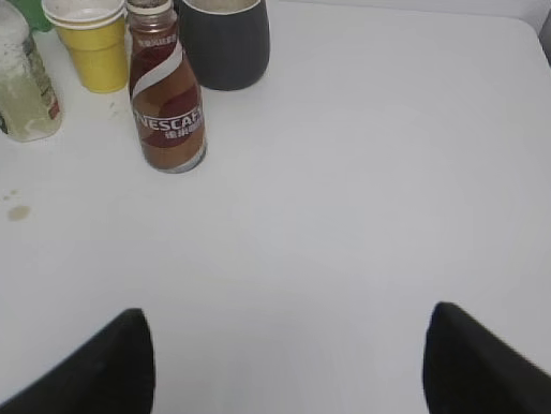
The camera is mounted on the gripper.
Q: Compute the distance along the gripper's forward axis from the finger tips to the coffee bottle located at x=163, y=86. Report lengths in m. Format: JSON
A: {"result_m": 0.304}
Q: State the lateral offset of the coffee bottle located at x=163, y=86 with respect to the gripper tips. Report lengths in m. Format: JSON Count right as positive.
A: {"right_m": -0.090}
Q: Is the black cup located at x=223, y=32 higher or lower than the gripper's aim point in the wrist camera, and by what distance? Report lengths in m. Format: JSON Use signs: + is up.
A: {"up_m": 0.044}
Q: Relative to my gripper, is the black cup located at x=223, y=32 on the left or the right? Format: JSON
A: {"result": "left"}
